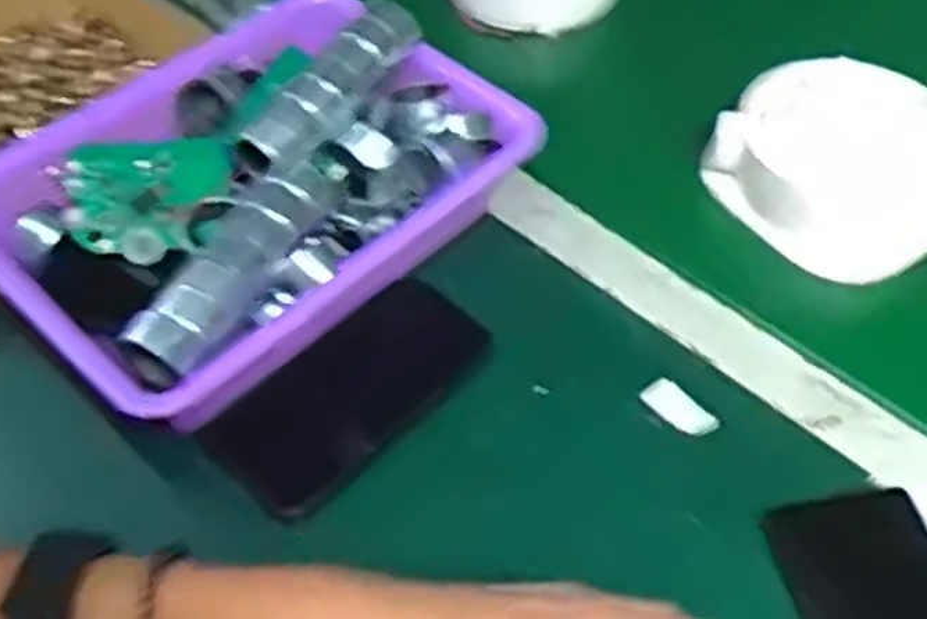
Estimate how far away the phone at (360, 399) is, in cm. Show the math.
Opposite edges: (238, 483), (466, 312)
Physical span across the line of sight ≈ 14.9 cm
Span in the image = √((466 - 238)² + (483 - 312)²) = 285 px
Focal length ≈ 1090 px
Distance from the camera = focal length · physical span / span in the image = 1090 · 14.9 / 285 = 57.0 cm
